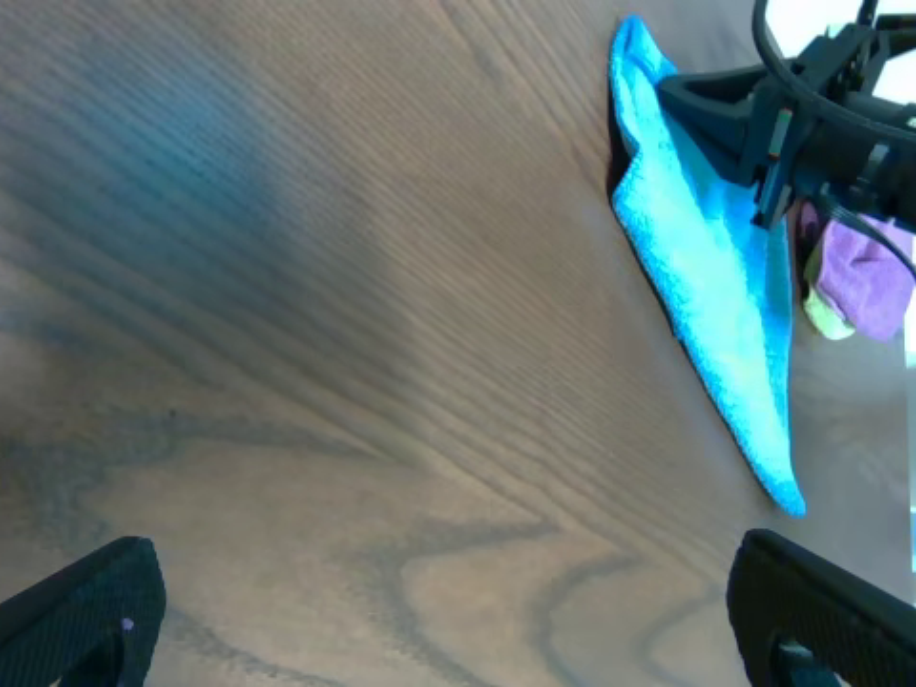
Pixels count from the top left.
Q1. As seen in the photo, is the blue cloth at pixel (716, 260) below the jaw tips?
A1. No.

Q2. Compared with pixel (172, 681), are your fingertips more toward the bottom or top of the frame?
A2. The fingertips are nearer the top of the frame than pixel (172, 681).

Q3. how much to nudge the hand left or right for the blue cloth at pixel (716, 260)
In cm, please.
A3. 18.3 centimetres right, roughly.

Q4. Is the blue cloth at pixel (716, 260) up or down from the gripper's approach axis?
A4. The gripper should go down.

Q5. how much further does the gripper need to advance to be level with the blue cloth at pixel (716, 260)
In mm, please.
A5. That'd be 314 millimetres.

